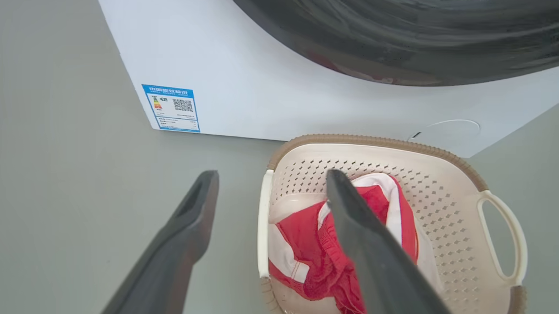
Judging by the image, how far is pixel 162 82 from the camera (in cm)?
36.5

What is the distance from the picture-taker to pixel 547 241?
54.6cm

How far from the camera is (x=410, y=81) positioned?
313 mm

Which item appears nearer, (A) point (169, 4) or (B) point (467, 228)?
(A) point (169, 4)

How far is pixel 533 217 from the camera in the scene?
566 millimetres

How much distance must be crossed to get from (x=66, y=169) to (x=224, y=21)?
353 mm

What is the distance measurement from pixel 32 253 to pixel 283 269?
0.353 meters

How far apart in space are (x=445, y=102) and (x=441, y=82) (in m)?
0.111

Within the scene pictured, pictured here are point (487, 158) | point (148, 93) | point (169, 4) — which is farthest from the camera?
point (487, 158)

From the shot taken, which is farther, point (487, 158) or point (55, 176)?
point (487, 158)

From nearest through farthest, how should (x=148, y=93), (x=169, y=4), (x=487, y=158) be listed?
1. (x=169, y=4)
2. (x=148, y=93)
3. (x=487, y=158)

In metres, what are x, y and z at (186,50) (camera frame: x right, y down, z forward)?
(-0.112, -0.129, 0.323)

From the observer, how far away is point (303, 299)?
385 mm

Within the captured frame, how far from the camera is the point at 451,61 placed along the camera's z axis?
286 mm

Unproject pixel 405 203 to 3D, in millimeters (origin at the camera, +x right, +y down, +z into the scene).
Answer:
(203, 76, 437)

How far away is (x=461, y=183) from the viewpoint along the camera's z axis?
405mm

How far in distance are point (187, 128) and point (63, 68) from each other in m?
0.287

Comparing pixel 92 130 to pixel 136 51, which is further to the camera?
pixel 92 130

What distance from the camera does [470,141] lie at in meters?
0.494

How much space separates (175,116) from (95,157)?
15.5 centimetres

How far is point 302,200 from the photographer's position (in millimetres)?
470

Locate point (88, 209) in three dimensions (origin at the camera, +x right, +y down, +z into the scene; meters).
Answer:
(-0.292, 0.081, 0.403)

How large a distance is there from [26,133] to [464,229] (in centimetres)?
72.1
